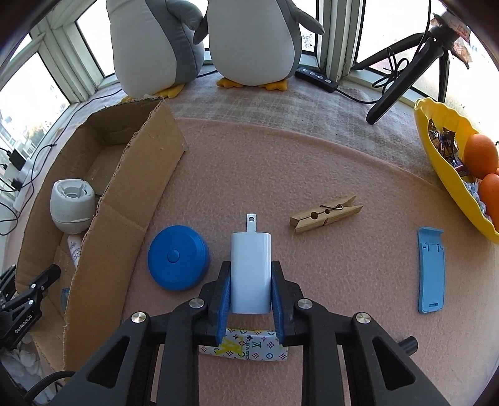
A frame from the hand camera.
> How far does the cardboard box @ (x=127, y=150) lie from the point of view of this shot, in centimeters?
Seen from the camera, the cardboard box @ (x=127, y=150) lies at a depth of 10.6 cm.
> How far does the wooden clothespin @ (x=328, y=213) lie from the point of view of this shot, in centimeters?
Seen from the camera, the wooden clothespin @ (x=328, y=213) lies at a depth of 13.8 cm.
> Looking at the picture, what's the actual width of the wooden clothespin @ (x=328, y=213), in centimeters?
Edge to edge, the wooden clothespin @ (x=328, y=213) spans 1.5 cm.
